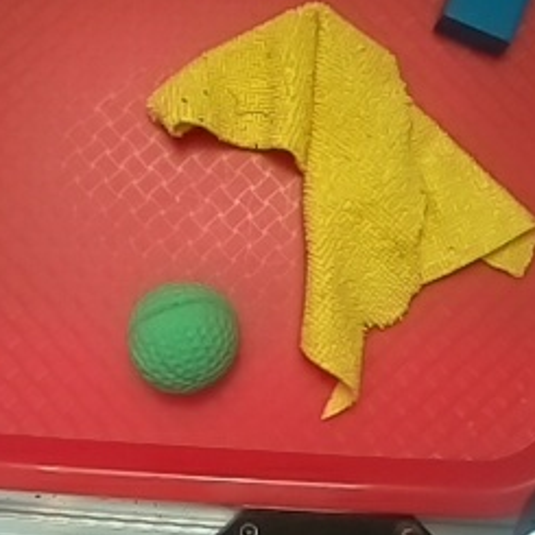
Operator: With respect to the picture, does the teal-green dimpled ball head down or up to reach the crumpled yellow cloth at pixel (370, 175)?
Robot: Up.
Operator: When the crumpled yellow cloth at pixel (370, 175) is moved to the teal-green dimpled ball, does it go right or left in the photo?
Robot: Left.
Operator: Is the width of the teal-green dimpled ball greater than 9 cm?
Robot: No.
